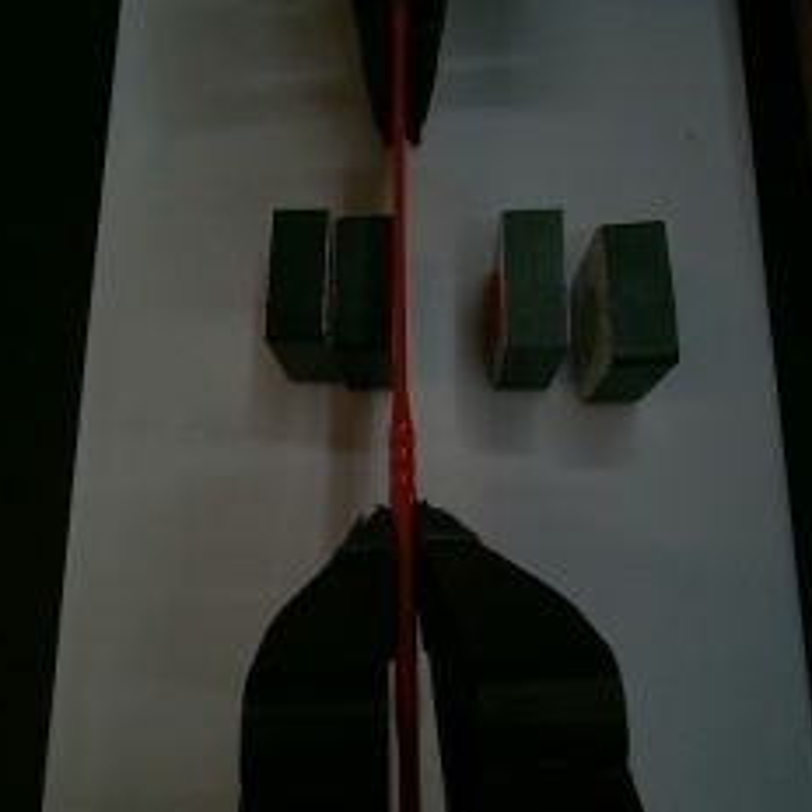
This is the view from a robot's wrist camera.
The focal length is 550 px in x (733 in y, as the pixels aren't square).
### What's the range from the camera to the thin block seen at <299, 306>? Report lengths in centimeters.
15.9 cm

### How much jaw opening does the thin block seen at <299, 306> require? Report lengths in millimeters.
18 mm

